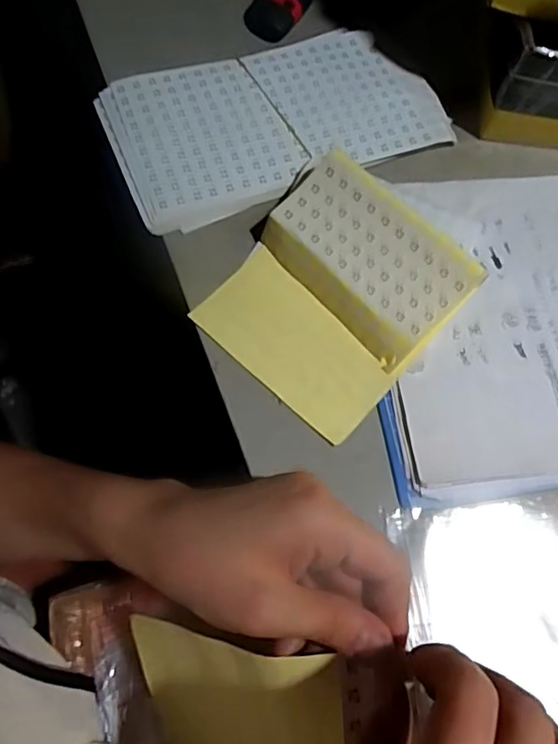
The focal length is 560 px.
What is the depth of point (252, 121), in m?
0.404
